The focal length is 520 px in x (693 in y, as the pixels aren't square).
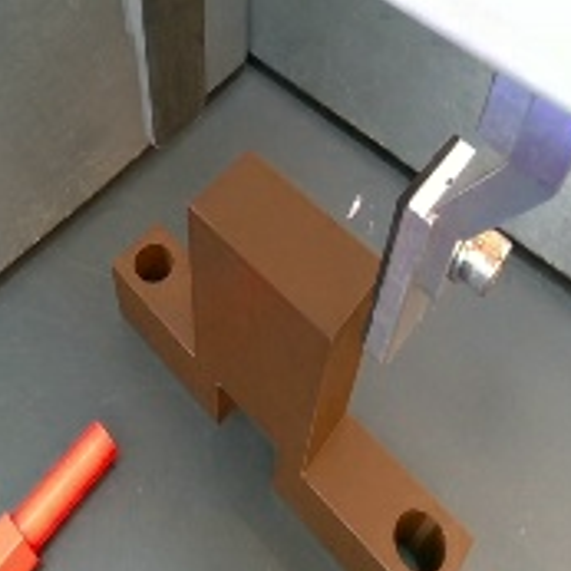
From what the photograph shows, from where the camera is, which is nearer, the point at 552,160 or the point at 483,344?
the point at 552,160

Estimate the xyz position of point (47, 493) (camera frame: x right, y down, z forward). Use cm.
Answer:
(-9.7, 6.4, 20.0)

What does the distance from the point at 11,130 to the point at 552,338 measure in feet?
0.985

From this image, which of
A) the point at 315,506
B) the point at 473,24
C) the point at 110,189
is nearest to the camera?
the point at 473,24

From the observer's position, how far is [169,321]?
23.1 cm

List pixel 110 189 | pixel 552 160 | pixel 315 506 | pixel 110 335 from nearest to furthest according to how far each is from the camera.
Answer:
pixel 552 160 → pixel 315 506 → pixel 110 335 → pixel 110 189

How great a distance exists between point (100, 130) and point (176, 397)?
13.5cm

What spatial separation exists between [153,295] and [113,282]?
5.1 centimetres

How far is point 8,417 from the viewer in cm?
23.1

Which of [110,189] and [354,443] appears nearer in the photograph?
[354,443]

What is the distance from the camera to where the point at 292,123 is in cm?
35.3

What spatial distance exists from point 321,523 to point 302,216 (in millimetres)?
97

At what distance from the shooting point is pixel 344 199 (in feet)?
1.058

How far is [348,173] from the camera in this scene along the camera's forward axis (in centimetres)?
33.5

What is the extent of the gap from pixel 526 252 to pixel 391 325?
217mm

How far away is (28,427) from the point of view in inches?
9.07

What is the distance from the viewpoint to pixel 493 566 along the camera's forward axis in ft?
0.731

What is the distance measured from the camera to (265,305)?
0.165 meters

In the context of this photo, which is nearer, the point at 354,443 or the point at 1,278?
the point at 354,443

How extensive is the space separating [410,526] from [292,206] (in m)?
0.112

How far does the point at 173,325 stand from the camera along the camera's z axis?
0.754 ft

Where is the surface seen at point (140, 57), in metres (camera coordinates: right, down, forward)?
(-0.042, -0.049, 0.146)

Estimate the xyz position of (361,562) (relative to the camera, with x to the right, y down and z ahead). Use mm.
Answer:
(29, 81, 200)
